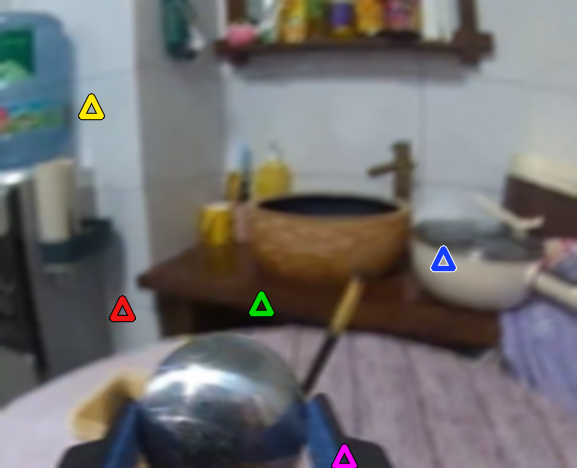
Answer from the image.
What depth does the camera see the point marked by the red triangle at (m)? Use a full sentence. The distance between the lens and the point marked by the red triangle is 1.108 metres.
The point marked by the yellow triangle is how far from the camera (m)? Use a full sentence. The camera is separated from the point marked by the yellow triangle by 0.991 metres.
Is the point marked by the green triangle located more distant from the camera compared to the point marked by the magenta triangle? Yes.
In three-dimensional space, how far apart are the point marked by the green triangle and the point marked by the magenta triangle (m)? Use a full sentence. From the point marked by the green triangle to the point marked by the magenta triangle it is 0.788 metres.
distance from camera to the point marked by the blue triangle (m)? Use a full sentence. The range from the camera to the point marked by the blue triangle is 0.765 metres.
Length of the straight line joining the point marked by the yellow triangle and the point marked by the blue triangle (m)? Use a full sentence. Measured point to point, the point marked by the yellow triangle and the point marked by the blue triangle are 0.869 metres apart.
